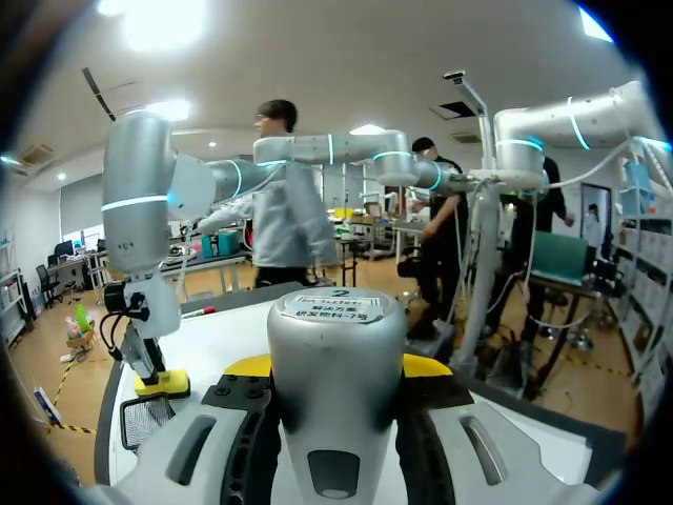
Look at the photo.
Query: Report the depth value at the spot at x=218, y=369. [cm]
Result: about 35.6 cm
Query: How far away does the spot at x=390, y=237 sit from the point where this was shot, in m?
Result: about 4.796 m
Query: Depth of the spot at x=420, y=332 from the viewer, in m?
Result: about 1.184 m
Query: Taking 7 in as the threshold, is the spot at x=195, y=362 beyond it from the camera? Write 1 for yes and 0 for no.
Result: 1
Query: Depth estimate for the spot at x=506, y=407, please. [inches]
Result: about 9.1 in
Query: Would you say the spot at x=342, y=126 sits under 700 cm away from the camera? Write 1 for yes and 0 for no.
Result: 1
